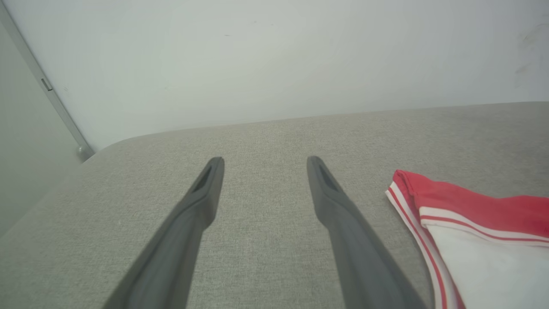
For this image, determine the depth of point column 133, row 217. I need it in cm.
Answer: 24.8 centimetres.
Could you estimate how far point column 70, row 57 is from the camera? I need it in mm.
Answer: About 562 millimetres from the camera.
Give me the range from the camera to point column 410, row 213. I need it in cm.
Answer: Somewhere near 19.9 centimetres.
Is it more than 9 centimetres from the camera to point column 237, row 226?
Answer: yes
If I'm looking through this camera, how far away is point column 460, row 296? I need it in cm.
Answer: Roughly 14.7 centimetres.
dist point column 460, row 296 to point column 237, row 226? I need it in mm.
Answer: Around 196 millimetres.
